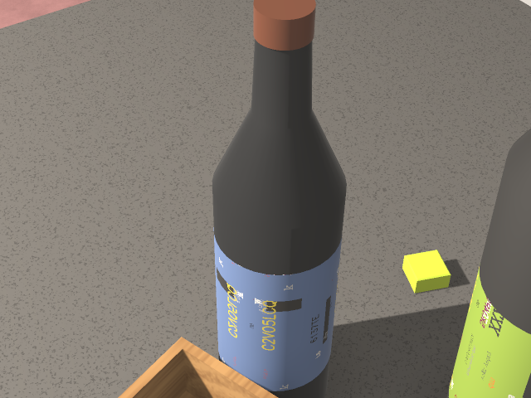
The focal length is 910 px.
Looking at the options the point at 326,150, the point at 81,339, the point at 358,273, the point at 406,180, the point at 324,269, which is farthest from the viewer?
the point at 406,180

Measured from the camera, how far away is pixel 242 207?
490 mm

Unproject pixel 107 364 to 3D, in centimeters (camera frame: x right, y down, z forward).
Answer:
(-11.2, 11.8, 65.0)

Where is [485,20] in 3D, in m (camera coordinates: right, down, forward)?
(0.240, -0.195, 0.994)

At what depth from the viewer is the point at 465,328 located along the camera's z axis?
54.3 centimetres

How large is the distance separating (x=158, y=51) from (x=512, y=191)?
1.859 ft

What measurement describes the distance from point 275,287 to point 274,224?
0.049m

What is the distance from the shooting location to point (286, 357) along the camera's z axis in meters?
0.564

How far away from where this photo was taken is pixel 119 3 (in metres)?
1.010

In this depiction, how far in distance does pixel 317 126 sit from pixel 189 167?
338mm

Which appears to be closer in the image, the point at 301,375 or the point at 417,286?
the point at 301,375

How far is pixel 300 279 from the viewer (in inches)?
20.38

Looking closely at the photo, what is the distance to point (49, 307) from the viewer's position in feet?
2.257

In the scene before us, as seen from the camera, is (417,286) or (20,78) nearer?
(417,286)

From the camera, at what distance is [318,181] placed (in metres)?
0.486

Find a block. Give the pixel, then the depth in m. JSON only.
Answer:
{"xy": [426, 271], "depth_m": 0.698}

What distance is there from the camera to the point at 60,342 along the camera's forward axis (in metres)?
0.663
